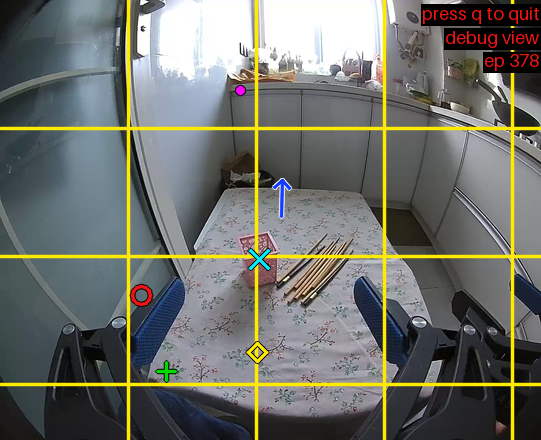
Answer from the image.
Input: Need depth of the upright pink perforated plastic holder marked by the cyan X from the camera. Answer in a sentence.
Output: It's 0.422m away.
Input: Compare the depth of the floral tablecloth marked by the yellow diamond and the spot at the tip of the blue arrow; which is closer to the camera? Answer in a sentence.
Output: The closer one is the floral tablecloth marked by the yellow diamond.
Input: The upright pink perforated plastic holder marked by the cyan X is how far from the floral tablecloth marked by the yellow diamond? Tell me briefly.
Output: About 0.188m.
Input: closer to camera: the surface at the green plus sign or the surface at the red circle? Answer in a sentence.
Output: The surface at the green plus sign is in front.
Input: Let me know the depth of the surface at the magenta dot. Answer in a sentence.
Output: It's about 0.992m away.
